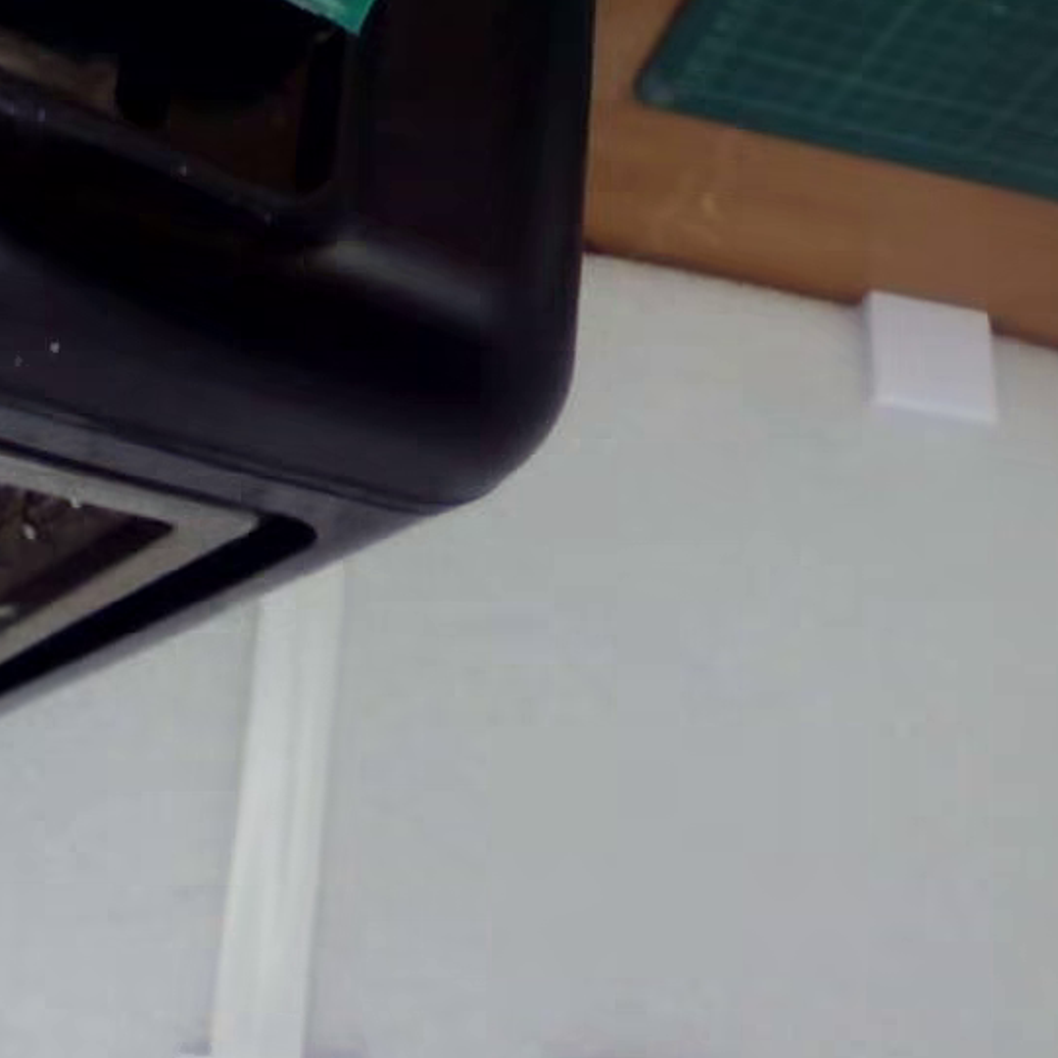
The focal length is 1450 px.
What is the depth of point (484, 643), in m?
0.67
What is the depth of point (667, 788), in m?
0.67
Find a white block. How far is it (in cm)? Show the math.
Pixel: (935, 377)
Edges: (868, 348), (994, 367)
Apparent span = sqrt((994 - 868)^2 + (367 - 348)^2) = 127 px
True span: about 7.2 cm
Depth = focal length * true span / apparent span = 1450 * 7.2 / 127 = 82.2 cm
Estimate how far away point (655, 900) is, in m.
0.65
